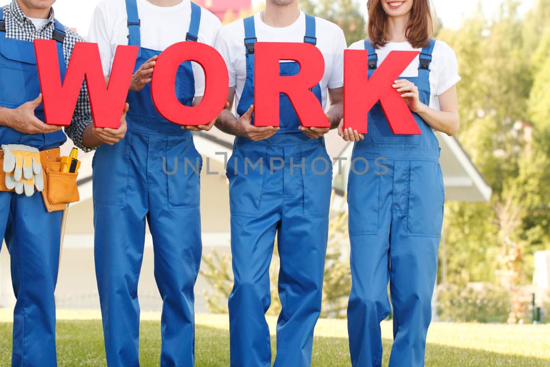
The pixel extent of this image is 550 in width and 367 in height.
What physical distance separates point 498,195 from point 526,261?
258 inches

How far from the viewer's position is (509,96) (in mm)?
45429

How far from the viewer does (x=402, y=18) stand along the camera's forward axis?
5.14 metres

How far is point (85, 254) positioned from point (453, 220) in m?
23.7

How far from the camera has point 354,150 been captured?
503 centimetres

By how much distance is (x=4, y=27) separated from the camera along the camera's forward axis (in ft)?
15.7

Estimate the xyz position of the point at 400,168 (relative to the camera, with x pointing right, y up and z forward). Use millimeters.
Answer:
(700, 84, 4883)

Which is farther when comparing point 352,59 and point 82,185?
point 82,185

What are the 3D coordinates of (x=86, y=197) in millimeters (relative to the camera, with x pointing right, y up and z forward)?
(-3122, -231, 14480)

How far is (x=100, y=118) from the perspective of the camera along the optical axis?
471 centimetres

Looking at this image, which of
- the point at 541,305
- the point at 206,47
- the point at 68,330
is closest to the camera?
the point at 206,47

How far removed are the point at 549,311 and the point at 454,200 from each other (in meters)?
7.61

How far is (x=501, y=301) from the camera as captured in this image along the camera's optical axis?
887 inches

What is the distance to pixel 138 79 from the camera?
4850 millimetres

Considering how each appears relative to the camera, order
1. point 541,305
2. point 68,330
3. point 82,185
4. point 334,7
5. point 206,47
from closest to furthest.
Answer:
1. point 206,47
2. point 68,330
3. point 82,185
4. point 541,305
5. point 334,7

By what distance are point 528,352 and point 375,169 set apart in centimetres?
425

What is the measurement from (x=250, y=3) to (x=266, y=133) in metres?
64.8

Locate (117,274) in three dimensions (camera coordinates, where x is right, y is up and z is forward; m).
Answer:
(-0.88, -0.50, 4.89)

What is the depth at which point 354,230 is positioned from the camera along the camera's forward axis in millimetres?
4926

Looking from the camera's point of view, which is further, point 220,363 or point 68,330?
point 68,330

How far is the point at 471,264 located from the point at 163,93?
36.9 m

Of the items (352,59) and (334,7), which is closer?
(352,59)

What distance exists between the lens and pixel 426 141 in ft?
16.3
